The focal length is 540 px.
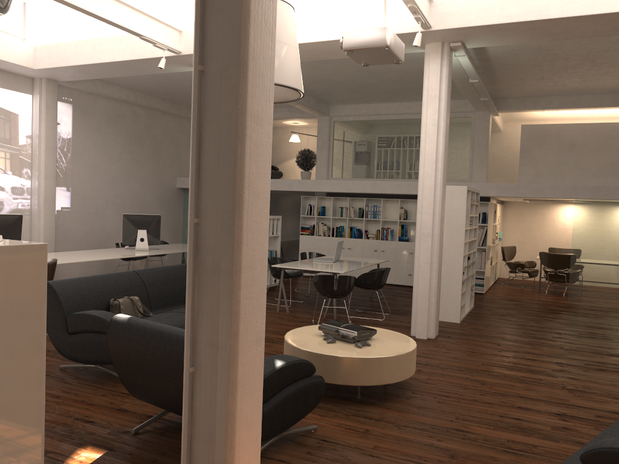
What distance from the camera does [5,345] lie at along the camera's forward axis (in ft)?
9.29

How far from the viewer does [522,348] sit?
8.75 meters

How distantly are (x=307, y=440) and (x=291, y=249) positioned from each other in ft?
55.2

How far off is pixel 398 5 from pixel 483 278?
861 cm

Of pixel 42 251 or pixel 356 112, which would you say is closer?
pixel 42 251

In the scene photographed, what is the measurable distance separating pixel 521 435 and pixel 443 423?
2.48ft

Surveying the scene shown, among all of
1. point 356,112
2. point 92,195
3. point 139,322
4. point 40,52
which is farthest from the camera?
point 356,112

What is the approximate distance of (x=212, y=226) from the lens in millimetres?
3347

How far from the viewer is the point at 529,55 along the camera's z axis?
10.6 m

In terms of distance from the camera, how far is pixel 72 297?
6716 mm

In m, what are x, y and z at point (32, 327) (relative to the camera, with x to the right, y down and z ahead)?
(-1.54, 0.53, 2.98)

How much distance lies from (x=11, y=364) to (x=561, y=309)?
12.3 metres

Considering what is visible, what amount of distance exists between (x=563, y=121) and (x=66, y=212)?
15.4 metres

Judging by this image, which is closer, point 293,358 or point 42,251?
point 42,251

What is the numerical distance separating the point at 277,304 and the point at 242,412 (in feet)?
27.6

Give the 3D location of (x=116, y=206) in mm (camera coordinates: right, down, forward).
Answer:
(-5635, -750, 15640)

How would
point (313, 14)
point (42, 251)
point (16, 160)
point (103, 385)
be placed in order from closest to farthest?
1. point (42, 251)
2. point (103, 385)
3. point (313, 14)
4. point (16, 160)

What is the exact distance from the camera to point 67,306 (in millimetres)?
6586

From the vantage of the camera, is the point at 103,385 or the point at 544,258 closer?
the point at 103,385

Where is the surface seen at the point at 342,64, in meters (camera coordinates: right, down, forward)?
(0.72, -3.68, 11.77)

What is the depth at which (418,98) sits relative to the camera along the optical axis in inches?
590

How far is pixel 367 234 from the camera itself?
15.9m

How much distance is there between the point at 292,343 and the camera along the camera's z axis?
20.6ft
